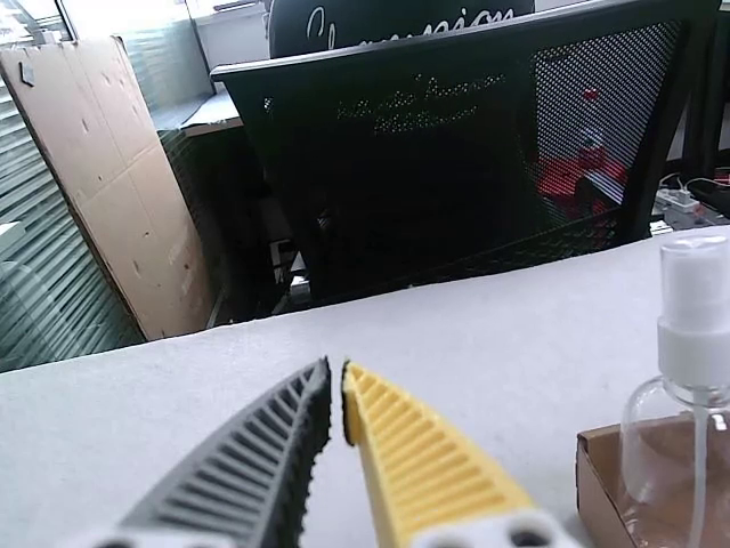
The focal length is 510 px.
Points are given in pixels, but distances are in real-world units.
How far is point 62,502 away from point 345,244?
39.1 centimetres

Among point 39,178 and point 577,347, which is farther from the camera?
point 39,178

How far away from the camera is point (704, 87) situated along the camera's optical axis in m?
1.529

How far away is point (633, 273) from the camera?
0.406 m

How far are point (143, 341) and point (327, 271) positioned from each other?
0.469 m

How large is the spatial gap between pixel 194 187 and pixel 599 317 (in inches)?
43.06

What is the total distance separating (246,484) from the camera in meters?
0.087

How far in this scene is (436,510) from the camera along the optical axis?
8.0cm

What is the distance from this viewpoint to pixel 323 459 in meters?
0.302

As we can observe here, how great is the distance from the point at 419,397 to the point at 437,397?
0.038 ft

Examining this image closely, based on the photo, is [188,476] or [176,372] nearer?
[188,476]

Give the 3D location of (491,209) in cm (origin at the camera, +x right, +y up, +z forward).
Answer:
(14.6, 7.7, 59.4)

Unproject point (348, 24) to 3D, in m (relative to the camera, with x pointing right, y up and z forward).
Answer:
(-0.021, 0.324, 0.665)

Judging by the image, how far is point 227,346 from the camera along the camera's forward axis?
41.1 centimetres

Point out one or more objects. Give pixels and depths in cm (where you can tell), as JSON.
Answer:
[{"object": "black mesh chair", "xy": [455, 150]}, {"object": "capped bottle", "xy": [675, 429], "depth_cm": 16.7}]

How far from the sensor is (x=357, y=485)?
0.283m

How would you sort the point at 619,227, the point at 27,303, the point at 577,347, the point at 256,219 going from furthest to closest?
the point at 256,219 → the point at 27,303 → the point at 619,227 → the point at 577,347

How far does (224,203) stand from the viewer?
56.39 inches
